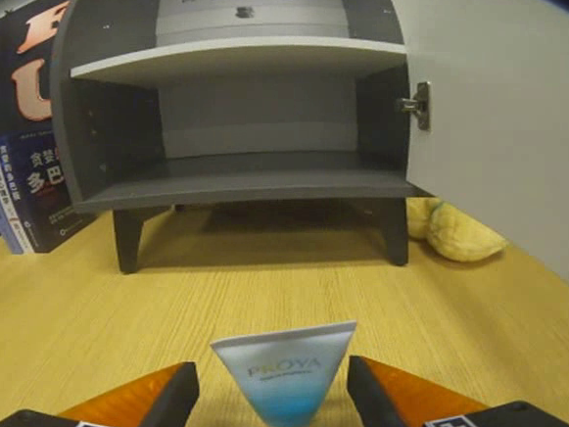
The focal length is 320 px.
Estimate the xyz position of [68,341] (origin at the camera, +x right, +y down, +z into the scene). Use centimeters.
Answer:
(-20.2, 12.8, 22.5)

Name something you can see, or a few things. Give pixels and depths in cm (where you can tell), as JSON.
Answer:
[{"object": "wooden table", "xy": [26, 336], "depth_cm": 22.3}, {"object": "yellow plush toy", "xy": [454, 231]}, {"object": "grey cabinet", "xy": [242, 91], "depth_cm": 50.8}]

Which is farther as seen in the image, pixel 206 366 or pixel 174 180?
pixel 174 180

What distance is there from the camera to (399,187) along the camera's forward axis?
1.020ft

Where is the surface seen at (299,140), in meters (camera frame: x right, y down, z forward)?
(0.026, -0.148, 0.552)

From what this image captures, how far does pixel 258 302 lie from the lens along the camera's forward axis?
0.287 m

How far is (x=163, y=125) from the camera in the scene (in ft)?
1.741

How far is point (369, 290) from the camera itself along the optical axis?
299mm

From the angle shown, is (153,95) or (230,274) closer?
(230,274)

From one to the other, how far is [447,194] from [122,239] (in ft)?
1.094

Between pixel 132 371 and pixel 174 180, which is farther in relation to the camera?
pixel 174 180

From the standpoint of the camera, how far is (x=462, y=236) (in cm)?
32.3

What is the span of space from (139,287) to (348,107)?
1.493 feet

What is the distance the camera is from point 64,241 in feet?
1.462

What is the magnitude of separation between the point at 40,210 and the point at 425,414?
55.3cm

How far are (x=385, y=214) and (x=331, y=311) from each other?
5.62 inches

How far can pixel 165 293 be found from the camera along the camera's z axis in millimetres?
302

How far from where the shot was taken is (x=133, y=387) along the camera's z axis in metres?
0.102
